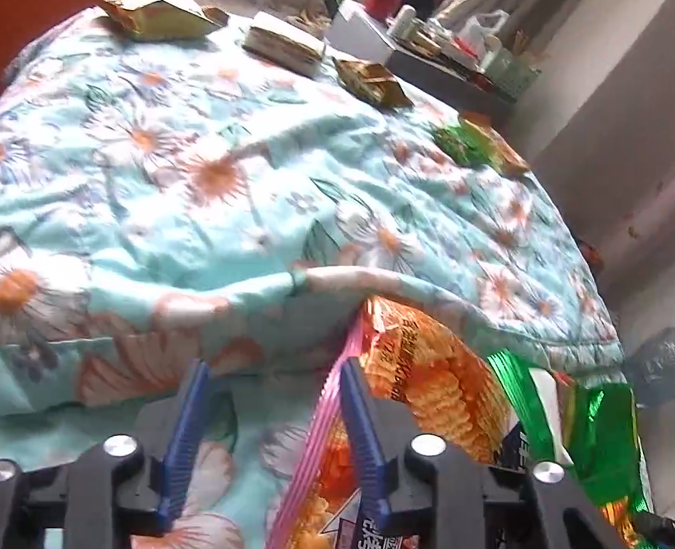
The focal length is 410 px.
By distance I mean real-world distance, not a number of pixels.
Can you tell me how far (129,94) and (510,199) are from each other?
35.8cm

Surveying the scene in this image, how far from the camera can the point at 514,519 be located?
0.069 m

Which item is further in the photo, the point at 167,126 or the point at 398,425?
the point at 167,126

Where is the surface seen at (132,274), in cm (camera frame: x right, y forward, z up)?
(-8.6, 15.9, 0.0)

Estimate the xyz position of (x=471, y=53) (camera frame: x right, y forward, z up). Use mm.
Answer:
(463, 1156, 708)

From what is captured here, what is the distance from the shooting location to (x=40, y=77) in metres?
0.191

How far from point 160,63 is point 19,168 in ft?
0.474

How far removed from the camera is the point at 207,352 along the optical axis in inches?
5.94

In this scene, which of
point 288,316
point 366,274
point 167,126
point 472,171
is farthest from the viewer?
point 472,171

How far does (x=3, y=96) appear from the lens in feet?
0.591

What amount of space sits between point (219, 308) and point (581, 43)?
153.6 centimetres

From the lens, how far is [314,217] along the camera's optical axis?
0.224 meters

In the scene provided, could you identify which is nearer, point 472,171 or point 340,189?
point 340,189

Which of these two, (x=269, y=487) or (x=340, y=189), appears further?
(x=340, y=189)

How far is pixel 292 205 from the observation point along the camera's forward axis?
0.725ft

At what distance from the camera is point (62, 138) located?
0.569ft

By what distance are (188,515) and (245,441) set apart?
39mm

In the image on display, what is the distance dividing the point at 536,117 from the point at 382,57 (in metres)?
0.687

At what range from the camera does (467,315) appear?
226 millimetres

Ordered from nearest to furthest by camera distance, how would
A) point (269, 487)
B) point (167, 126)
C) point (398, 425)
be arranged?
point (398, 425)
point (269, 487)
point (167, 126)

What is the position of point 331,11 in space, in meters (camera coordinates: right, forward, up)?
(0.011, 1.305, 0.972)

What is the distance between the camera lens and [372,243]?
0.235 m

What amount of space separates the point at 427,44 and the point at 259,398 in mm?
1160
